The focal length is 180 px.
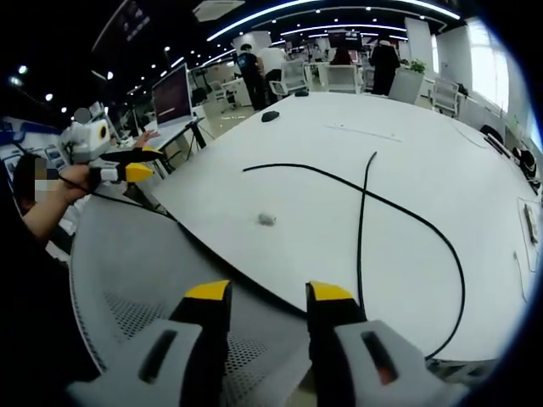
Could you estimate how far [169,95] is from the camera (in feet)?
1.941

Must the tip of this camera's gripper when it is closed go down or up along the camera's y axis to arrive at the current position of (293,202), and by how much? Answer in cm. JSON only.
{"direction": "up", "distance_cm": 6.8}

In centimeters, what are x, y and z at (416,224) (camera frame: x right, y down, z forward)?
(28.1, 3.7, 26.1)

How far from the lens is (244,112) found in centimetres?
395.0

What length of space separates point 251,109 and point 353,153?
4210 mm

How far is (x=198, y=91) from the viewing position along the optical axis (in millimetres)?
4453

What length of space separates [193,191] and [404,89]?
64.79 inches

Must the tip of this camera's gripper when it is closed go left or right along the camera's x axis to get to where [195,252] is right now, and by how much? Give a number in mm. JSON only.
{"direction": "left", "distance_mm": 166}

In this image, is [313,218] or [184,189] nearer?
[313,218]

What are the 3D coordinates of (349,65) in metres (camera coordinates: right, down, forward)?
(0.970, -1.716, 1.536)

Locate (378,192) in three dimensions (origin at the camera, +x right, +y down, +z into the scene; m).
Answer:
(0.234, -0.027, 0.338)

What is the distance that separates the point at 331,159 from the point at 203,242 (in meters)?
0.380

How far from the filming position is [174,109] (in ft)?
2.035

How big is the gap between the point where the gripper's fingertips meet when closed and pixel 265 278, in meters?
0.162

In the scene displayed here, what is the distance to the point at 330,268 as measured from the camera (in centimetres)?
26.1

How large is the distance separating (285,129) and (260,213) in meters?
0.427

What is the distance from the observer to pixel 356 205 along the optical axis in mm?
331

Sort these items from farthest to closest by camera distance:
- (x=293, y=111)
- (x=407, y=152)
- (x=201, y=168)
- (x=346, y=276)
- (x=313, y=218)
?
(x=293, y=111), (x=201, y=168), (x=407, y=152), (x=313, y=218), (x=346, y=276)

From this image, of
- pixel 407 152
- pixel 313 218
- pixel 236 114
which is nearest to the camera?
pixel 313 218

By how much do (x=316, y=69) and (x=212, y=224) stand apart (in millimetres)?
6340

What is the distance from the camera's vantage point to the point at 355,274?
242mm

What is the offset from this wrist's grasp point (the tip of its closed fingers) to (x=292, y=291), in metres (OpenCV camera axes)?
(0.029, 0.070, 0.126)

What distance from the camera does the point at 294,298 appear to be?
0.791ft

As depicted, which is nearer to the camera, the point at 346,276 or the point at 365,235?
the point at 346,276

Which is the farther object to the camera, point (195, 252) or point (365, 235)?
point (195, 252)

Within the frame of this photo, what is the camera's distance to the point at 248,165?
0.527 metres

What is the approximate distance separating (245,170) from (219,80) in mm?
5706
